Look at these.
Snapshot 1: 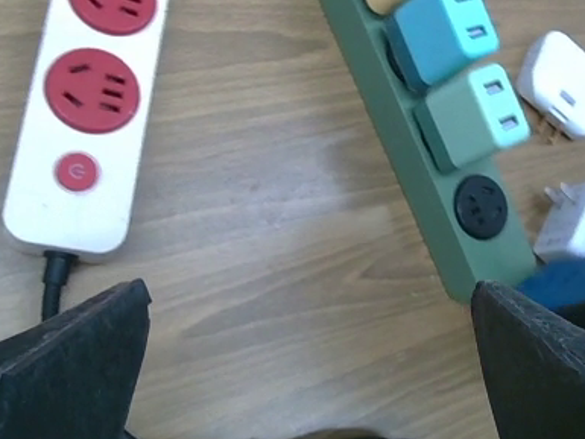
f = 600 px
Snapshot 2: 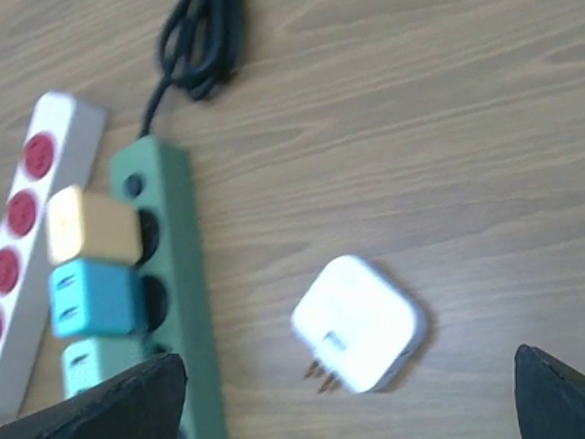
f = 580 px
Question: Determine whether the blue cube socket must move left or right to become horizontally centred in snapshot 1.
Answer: left

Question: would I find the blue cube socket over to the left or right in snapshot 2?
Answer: left

